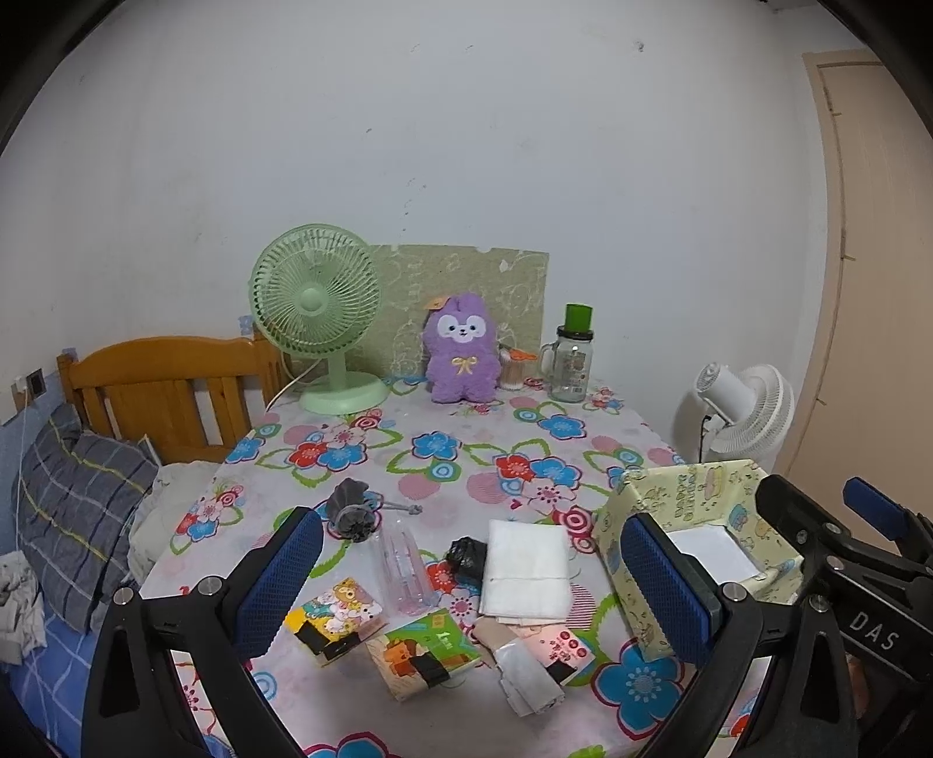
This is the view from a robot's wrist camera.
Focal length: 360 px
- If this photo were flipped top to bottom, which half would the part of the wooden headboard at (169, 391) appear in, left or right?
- Left.
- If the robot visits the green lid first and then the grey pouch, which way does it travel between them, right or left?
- Left.
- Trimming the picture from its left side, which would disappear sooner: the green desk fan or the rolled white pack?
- The green desk fan.
